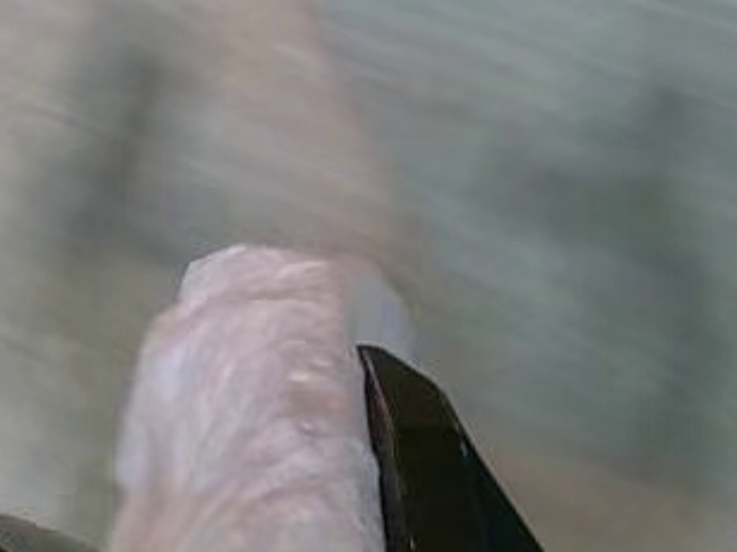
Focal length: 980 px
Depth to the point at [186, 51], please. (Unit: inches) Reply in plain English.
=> From where the picture was taken, the point at [186, 51] is about 31 in away.
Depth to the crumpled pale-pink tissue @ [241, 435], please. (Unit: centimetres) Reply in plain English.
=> The distance between the lens and the crumpled pale-pink tissue @ [241, 435] is 8 cm.
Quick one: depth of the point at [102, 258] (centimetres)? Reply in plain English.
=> Along the camera's viewing axis, the point at [102, 258] is 75 cm out.
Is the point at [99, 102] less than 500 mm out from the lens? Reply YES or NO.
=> NO.
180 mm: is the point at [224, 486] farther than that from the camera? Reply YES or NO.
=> NO.
